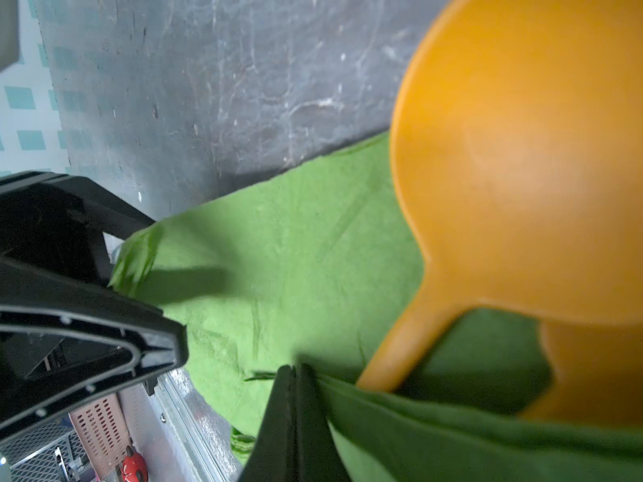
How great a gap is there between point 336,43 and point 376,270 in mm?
50

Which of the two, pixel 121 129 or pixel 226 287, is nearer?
pixel 226 287

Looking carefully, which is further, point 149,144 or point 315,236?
point 149,144

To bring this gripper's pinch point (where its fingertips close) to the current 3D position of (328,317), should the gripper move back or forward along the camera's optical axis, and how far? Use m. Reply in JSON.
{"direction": "back", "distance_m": 0.018}

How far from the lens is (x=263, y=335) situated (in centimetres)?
10.3

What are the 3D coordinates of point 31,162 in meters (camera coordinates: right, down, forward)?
(-0.493, -0.125, 0.408)

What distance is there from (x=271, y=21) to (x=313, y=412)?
0.099m

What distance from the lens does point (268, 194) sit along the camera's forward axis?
8.2 centimetres

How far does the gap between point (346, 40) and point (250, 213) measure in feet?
0.176

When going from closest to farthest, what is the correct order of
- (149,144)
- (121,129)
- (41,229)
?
(41,229)
(149,144)
(121,129)

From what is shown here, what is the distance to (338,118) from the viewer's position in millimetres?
65

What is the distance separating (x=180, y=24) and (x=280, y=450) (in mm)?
138

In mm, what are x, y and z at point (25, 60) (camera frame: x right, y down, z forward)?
(-450, -258, 359)

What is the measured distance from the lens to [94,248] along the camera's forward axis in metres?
0.116

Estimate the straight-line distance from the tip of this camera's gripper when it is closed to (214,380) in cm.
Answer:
6.0

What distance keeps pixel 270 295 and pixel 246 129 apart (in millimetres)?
54

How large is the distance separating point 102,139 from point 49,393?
8.66 inches

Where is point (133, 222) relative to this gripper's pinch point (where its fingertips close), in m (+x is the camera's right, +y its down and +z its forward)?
(-0.072, -0.055, 0.015)

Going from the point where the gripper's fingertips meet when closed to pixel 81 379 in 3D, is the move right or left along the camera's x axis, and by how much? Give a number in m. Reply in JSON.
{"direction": "left", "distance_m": 0.066}

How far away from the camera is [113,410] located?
59.9 centimetres

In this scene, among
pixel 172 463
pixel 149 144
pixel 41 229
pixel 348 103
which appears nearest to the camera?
pixel 348 103

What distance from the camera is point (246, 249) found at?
9.7 cm

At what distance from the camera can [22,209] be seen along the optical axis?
9.6 cm

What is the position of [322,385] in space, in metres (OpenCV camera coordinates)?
(0.000, 0.040, 0.081)

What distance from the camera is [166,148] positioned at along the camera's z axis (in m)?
0.134

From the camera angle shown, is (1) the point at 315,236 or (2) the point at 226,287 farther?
(2) the point at 226,287

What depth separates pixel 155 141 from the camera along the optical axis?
0.141 meters
